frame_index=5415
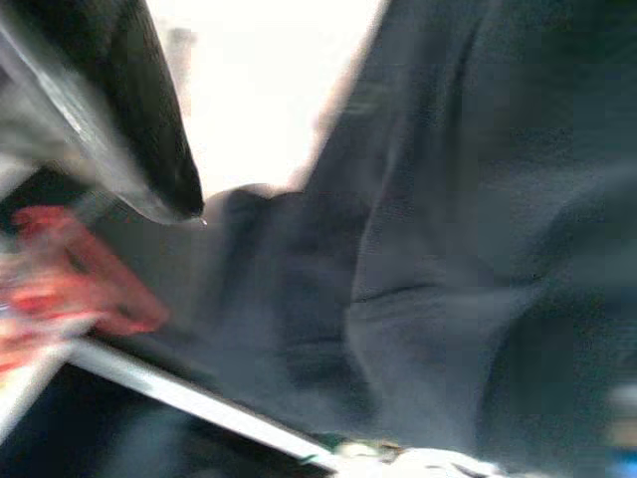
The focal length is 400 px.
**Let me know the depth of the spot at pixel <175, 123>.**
0.07 metres.

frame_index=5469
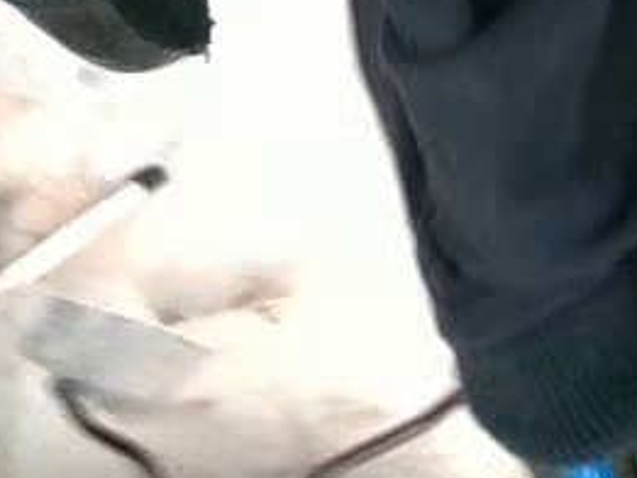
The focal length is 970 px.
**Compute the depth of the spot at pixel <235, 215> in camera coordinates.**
1.16 metres.

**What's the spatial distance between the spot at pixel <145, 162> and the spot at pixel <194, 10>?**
1.05 metres.

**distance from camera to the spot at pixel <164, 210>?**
1.18 metres.

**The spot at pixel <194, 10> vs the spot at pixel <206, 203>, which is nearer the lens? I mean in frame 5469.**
The spot at pixel <194, 10>.

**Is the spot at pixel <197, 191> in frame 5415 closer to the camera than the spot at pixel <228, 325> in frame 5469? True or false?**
True.

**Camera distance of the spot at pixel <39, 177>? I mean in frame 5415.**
0.90 metres.

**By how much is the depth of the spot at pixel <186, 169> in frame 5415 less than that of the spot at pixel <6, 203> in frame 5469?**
1.14 metres.

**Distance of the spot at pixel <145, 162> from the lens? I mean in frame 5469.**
1.14 metres.

